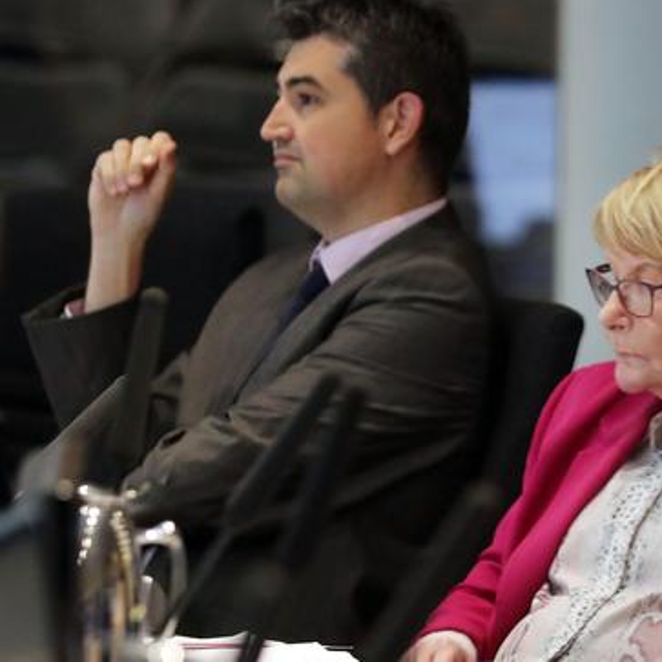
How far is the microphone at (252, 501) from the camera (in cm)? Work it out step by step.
Edge pixels: (338, 381), (168, 612)
Actual size across the line of sight: about 21.6 cm
Apparent size = sqrt((338 - 168)^2 + (612 - 381)^2) = 287 px
Focal length: about 6520 px
Depth = focal length * actual size / apparent size = 6520 * 21.6 / 287 = 490.7 cm
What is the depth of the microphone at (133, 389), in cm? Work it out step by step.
Edge pixels: (157, 287), (117, 486)
Actual size across the line of sight: about 15.8 cm
Apparent size = sqrt((157 - 117)^2 + (486 - 287)^2) = 203 px
Depth = focal length * actual size / apparent size = 6520 * 15.8 / 203 = 507.5 cm
